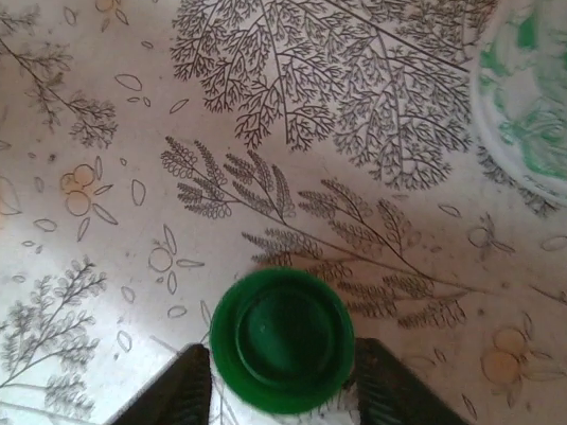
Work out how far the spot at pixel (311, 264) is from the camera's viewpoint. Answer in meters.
0.126
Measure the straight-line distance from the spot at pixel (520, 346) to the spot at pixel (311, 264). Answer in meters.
0.063
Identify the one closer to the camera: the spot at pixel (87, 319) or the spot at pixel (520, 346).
spot at pixel (520, 346)
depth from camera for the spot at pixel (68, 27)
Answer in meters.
0.148
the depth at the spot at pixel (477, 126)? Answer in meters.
0.114
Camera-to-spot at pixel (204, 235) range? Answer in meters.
0.132
